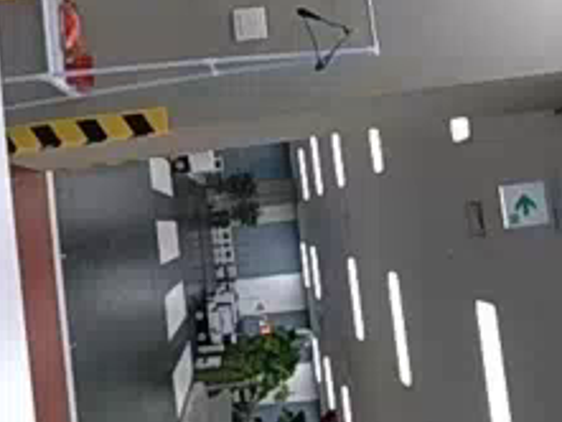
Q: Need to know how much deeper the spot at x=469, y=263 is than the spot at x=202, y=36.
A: 2.32 meters more distance.
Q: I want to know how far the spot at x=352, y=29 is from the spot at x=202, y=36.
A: They're about 0.57 meters apart.
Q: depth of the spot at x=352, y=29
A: Approximately 2.14 meters.
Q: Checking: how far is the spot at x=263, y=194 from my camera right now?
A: Somewhere near 9.17 meters.
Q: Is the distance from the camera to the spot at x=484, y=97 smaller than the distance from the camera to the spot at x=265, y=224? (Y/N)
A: Y
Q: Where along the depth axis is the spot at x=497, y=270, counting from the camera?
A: The camera is 3.98 meters from the spot at x=497, y=270.
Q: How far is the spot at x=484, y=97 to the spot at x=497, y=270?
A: Around 1.82 meters, point to point.
